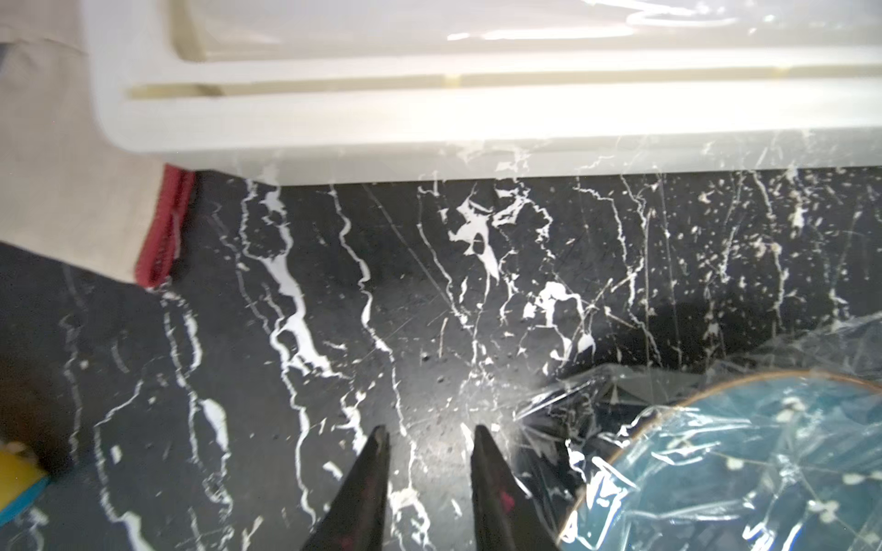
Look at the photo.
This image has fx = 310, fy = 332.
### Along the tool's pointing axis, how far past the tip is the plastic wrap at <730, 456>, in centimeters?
2.5 cm

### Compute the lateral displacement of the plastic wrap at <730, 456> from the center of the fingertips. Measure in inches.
Right by 5.3 in

